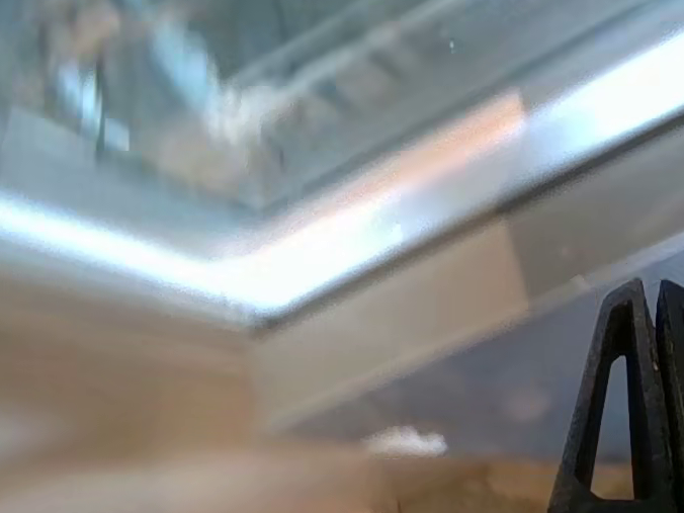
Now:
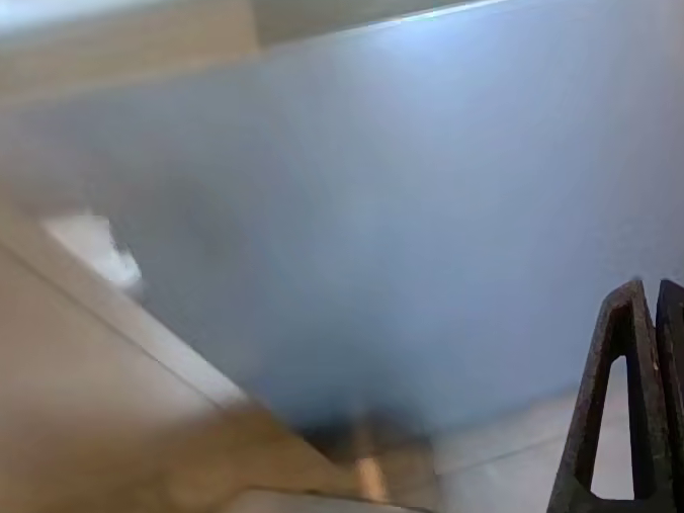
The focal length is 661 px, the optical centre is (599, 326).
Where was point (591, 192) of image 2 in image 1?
out of view
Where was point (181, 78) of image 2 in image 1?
[451, 331]
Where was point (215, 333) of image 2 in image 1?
[514, 444]
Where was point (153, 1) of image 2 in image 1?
[406, 234]
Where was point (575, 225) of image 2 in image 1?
out of view
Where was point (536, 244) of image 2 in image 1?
out of view
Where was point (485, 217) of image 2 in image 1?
out of view
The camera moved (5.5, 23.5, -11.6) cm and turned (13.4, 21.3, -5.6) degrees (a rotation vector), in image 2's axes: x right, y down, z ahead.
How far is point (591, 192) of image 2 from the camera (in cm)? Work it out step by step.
Match in image 1: out of view, so can't triangulate
Depth ≈ 70.2 cm
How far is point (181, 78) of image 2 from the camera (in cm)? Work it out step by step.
Match in image 1: (451, 331)
Lens distortion: small
Without the rotation = (451, 331) rotated by (-13.4, -21.3, 5.6) degrees = (136, 474)
Parallax in y = 474 - 78 = 396 px
Pixels from centre = 474 - 326 = 148 px
Depth = (focal length × move down - pixels from centre × move ahead) / parallax = (661 × 23.5 - 148 × (-11.6)) / 396 = (15533.5 - (-1716.8)) / 396 = 17250.3 / 396 = 43.6 cm
